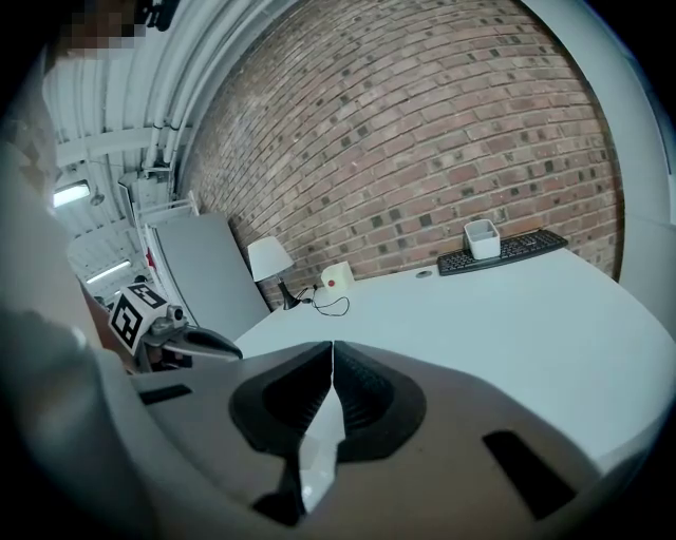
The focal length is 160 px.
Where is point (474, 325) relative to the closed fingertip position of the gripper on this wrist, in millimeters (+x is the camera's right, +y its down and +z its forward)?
(272, 64, 132)

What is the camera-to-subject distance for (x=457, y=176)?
0.428 metres

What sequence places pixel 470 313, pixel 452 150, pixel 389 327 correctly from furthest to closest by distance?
pixel 452 150, pixel 389 327, pixel 470 313

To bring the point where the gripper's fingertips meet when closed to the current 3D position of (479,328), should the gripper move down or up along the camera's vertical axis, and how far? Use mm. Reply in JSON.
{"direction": "down", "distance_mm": 66}

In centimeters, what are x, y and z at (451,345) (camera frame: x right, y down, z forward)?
(20.6, 14.4, 23.0)

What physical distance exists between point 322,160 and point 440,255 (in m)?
0.635

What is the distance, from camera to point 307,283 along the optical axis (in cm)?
95.6

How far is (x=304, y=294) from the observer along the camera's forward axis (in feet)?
2.896

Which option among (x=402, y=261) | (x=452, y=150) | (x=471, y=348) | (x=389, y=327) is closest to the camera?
(x=471, y=348)

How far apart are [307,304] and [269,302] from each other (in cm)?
67.0

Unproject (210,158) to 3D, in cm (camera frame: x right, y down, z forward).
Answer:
(-107.4, -91.0, 100.3)

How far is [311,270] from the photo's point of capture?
90.4cm

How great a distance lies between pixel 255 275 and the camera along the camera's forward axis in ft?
2.308

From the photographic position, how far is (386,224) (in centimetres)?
61.6

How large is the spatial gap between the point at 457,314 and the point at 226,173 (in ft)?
4.934

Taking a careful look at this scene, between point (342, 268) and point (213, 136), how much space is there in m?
1.501

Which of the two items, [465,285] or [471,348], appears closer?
[471,348]

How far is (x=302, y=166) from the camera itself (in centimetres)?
68.3

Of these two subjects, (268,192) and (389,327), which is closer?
(389,327)

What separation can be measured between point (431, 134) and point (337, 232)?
0.548m

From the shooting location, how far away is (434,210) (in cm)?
51.1

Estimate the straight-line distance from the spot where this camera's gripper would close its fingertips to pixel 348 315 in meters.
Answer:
0.407

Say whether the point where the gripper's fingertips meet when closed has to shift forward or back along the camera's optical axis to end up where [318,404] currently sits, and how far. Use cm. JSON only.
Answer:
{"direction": "back", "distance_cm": 2.3}

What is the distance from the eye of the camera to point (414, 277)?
54.1 cm

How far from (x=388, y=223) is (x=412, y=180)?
185 mm

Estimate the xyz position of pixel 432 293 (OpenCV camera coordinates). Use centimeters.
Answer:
(26.9, 8.1, 40.3)

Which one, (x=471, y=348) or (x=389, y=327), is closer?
(x=471, y=348)
